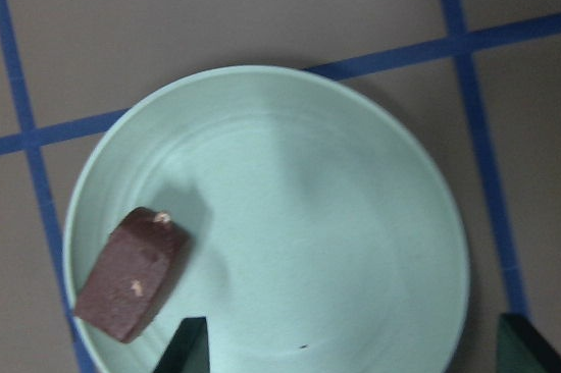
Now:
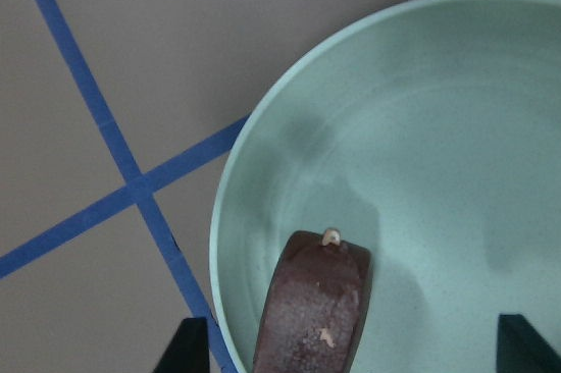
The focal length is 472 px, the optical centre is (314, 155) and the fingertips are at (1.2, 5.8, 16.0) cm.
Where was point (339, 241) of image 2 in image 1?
[167, 221]
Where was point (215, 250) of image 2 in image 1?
[75, 204]
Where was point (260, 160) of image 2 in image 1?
[129, 145]
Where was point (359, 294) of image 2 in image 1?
[169, 263]
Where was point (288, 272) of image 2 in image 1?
[121, 235]
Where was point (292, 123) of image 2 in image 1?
[161, 125]
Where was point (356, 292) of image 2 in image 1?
[167, 261]
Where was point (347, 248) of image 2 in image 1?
[170, 228]
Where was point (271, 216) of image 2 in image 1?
[130, 190]
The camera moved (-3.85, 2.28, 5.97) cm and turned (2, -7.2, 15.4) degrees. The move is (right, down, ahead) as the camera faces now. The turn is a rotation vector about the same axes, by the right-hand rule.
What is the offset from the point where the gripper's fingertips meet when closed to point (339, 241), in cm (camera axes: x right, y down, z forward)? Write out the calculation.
Match in image 1: (167, 221)
Lens distortion: small
Without the rotation = (167, 221) rotated by (-2, 7.2, -15.4) degrees = (253, 264)
Shift in x = 253 - 339 = -86 px
Pixels from centre = 253 - 314 = -61 px
Depth = (focal length · move right - pixels from centre · move ahead) / shift = (472 · (-3.85) - (-61) · 5.97) / (-86) = (-1817.2 - (-364.17)) / (-86) = -1453.03 / (-86) = 16.9 cm
Right of the camera = (x - centre x) · depth / focal length = (339 - 314) · 16.9 / 472 = 0.9 cm
Down from the camera = (y - centre y) · depth / focal length = (241 - 155) · 16.9 / 472 = 3.1 cm
Offset = (right, down, depth) - fingertips = (0.9, 3.1, 16.9) - (1.2, 5.8, 16.0) = (-0.3, -2.7, 0.9) cm
Would closing now pinch that exact spot? no
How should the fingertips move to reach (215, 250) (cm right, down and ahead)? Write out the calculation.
Match in image 1: (75, 204)
Lens distortion: small
Without the rotation = (75, 204) rotated by (-2, 7.2, -15.4) degrees = (166, 269)
Shift in x = 166 - 215 = -49 px
Pixels from centre = 166 - 314 = -148 px
Depth = (focal length · move right - pixels from centre · move ahead) / shift = (472 · (-3.85) - (-148) · 5.97) / (-49) = (-1817.2 - (-883.56)) / (-49) = -933.64 / (-49) = 19.1 cm
Right of the camera = (x - centre x) · depth / focal length = (215 - 314) · 19.1 / 472 = -4.0 cm
Down from the camera = (y - centre y) · depth / focal length = (250 - 155) · 19.1 / 472 = 3.8 cm
Offset = (right, down, depth) - fingertips = (-4.0, 3.8, 19.1) - (1.2, 5.8, 16.0) = (-5.2, -2.0, 3.1) cm
Would closing now pinch that exact spot? no
